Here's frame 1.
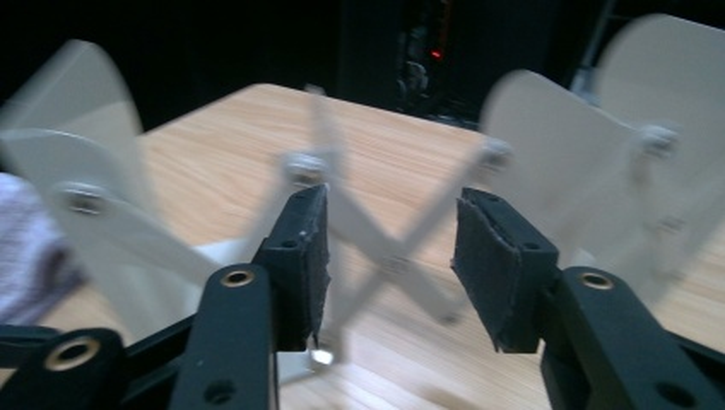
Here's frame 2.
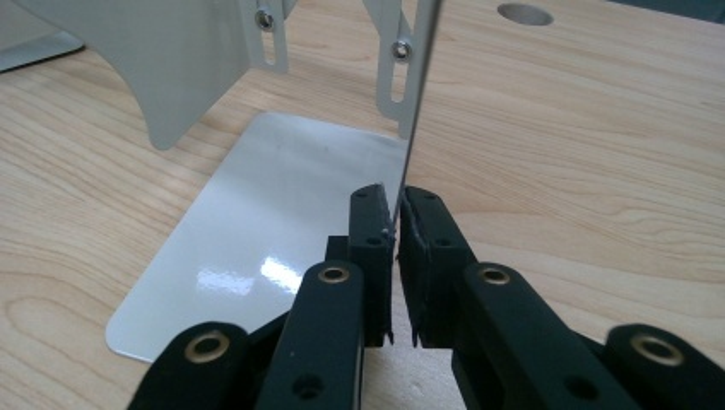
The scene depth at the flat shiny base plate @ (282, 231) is 0.15 m.
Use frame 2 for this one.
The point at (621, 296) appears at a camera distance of 0.14 m.
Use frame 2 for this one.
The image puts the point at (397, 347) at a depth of 0.13 m.
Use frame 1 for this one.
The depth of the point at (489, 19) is 1.56 m.
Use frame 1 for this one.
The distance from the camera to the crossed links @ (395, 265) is 0.17 m.
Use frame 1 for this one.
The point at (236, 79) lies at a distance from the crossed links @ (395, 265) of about 1.37 m.
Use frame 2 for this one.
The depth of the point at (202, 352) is 0.06 m.
